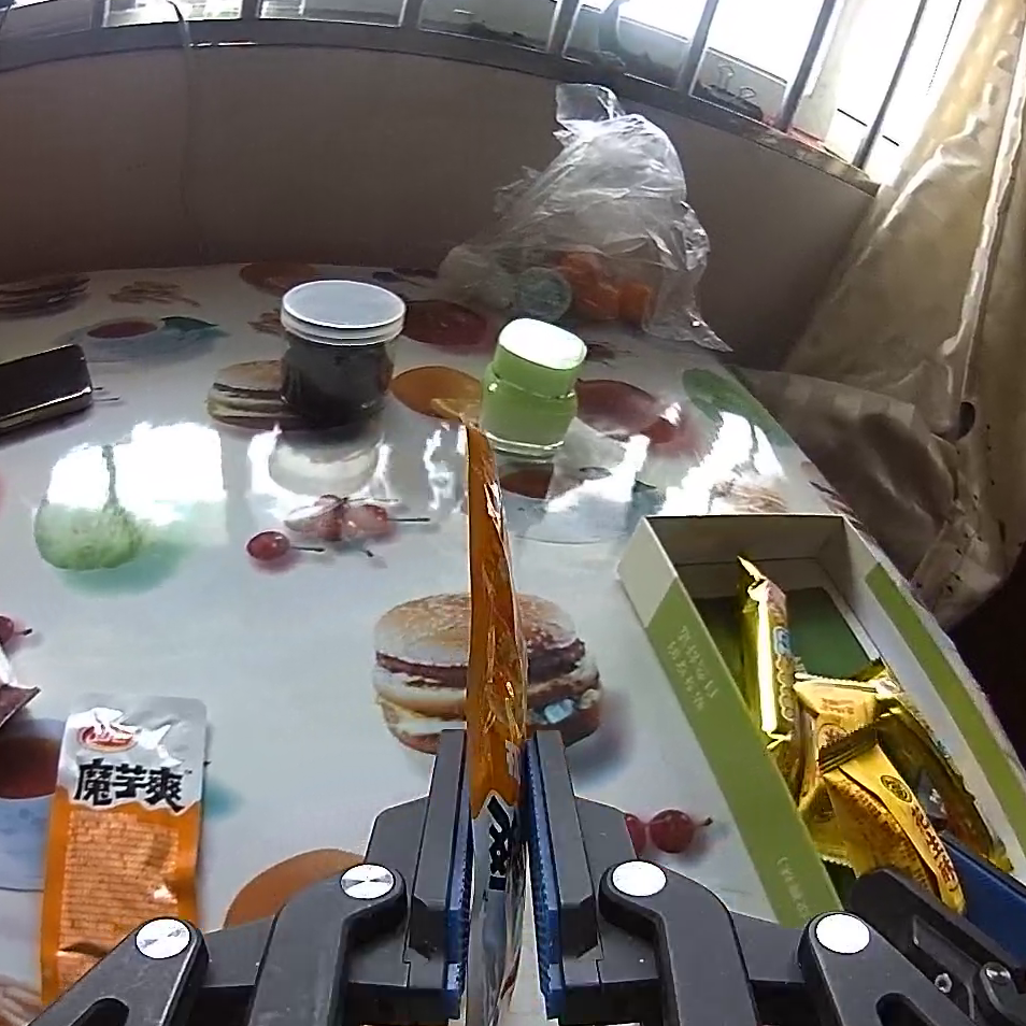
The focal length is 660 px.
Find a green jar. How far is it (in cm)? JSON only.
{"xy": [529, 378], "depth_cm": 34.0}
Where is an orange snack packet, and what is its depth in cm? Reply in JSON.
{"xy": [129, 785], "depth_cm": 19.1}
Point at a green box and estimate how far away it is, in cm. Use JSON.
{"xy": [936, 684], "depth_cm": 28.7}
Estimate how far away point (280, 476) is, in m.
0.32
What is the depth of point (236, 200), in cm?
48.2
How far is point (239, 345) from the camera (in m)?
0.40
